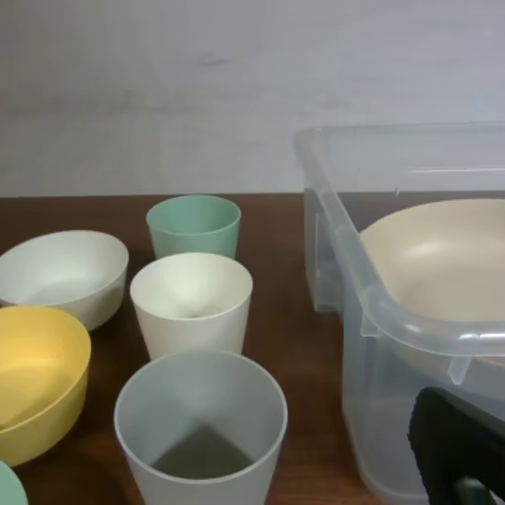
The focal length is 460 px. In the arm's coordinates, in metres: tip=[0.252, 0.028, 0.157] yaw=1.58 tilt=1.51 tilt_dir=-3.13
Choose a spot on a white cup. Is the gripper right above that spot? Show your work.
White cup: pixel (190, 289)
Going straight down, the gripper lands: below the image
Error right in the image ≈ -0.011 m
Error up in the image ≈ 0.208 m
Image right, in the arm's axes = (cos(yaw), sin(yaw)) = (cos(1.58), sin(1.58)) = (-0.009, 1.000)
Image up, in the arm's axes = (-sin(yaw), cos(yaw)) = (-1.000, -0.009)
Move = error right × image right + error up × image up = -0.011 × (-0.009, 1.000) + 0.208 × (-1.000, -0.009) = (-0.208, -0.013) m
Goal = tip + move = (0.252, 0.028) + (-0.208, -0.013) = (0.044, 0.015) m
Distance to move = √((-0.208)² + (-0.013)²) = 0.208 m
Lined up (within 0.02 m)? 0.208 ≥ 0.02, so no
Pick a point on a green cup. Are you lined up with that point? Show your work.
Green cup: pixel (195, 219)
Going straight down, the gripper lands: below the image
Error right in the image ≈ -0.008 m
Error up in the image ≈ 0.305 m
Image right, in the arm's axes = (cos(yaw), sin(yaw)) = (cos(1.58), sin(1.58)) = (-0.009, 1.000)
Image up, in the arm's axes = (-sin(yaw), cos(yaw)) = (-1.000, -0.009)
Move = error right × image right + error up × image up = -0.008 × (-0.009, 1.000) + 0.305 × (-1.000, -0.009) = (-0.305, -0.011) m
Goal = tip + move = (0.252, 0.028) + (-0.305, -0.011) = (-0.053, 0.017) m
Distance to move = √((-0.305)² + (-0.011)²) = 0.305 m
Lined up (within 0.02 m)? 0.305 ≥ 0.02, so no
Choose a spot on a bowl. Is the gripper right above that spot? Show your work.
Bowl: pixel (9, 357)
Going straight down, the gripper lands: below the image
Error right in the image ≈ -0.150 m
Error up in the image ≈ 0.192 m
Image right, in the arm's axes = (cos(yaw), sin(yaw)) = (cos(1.58), sin(1.58)) = (-0.009, 1.000)
Image up, in the arm's axes = (-sin(yaw), cos(yaw)) = (-1.000, -0.009)
Move = error right × image right + error up × image up = -0.150 × (-0.009, 1.000) + 0.192 × (-1.000, -0.009) = (-0.191, -0.152) m
Goal = tip + move = (0.252, 0.028) + (-0.191, -0.152) = (0.061, -0.124) m
Distance to move = √((-0.191)² + (-0.152)²) = 0.244 m
Lined up (within 0.02 m)? 0.244 ≥ 0.02, so no
